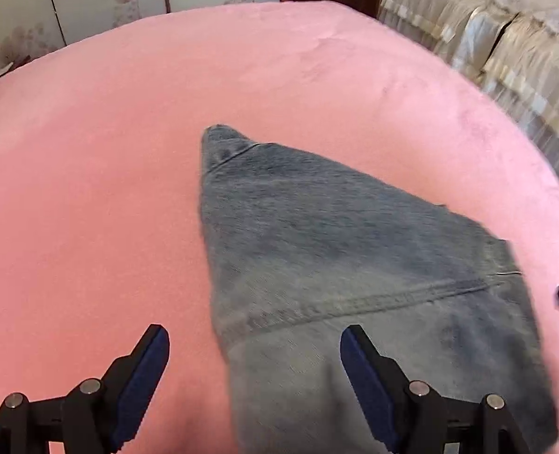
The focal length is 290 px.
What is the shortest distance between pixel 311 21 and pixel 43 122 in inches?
33.41

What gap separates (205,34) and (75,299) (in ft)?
2.636

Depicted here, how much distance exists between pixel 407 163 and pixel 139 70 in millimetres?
605

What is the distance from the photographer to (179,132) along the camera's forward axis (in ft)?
1.256

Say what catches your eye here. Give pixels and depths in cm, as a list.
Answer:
- pink bed [65, 229]: 28.0 cm

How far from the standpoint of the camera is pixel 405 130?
15.83 inches

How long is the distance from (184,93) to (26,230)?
1.145ft

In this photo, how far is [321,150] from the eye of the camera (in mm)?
361

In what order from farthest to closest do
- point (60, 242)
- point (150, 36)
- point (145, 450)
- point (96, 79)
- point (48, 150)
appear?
point (150, 36) → point (96, 79) → point (48, 150) → point (60, 242) → point (145, 450)

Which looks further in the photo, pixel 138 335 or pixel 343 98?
pixel 343 98

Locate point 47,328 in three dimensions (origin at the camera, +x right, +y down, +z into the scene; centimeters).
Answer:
(-23.1, 9.7, 20.5)

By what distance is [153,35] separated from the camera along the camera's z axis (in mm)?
758

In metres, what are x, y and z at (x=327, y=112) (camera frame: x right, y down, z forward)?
(0.077, -0.178, 0.417)

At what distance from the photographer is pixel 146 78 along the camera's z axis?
0.516m

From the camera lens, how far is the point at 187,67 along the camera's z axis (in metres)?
0.539

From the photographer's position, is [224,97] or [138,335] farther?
[224,97]

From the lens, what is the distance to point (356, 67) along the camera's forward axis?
1.765 feet

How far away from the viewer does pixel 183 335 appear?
8.42 inches
